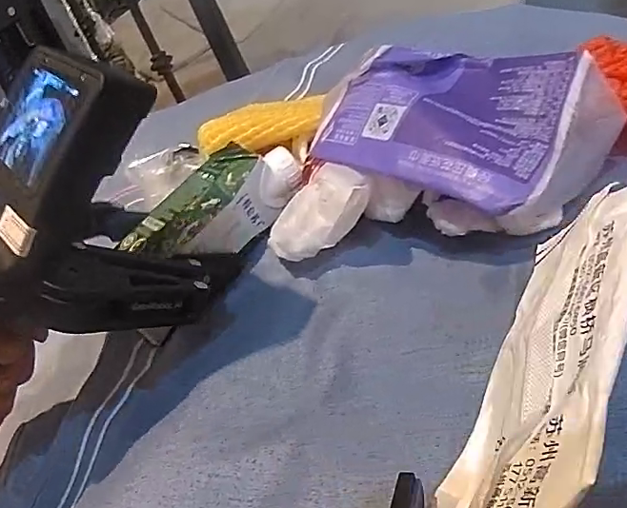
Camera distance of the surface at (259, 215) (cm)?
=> The depth is 31.7 cm.
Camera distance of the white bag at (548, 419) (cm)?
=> The depth is 9.1 cm.
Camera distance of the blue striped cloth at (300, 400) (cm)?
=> The depth is 23.1 cm.
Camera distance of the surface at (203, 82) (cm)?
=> The depth is 147.6 cm.
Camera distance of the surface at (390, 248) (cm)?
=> The depth is 28.9 cm.
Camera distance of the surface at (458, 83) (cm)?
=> The depth is 28.3 cm.
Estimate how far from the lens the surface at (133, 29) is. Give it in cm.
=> 162.2 cm from the camera.
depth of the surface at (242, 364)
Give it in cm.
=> Estimated at 26.7 cm.
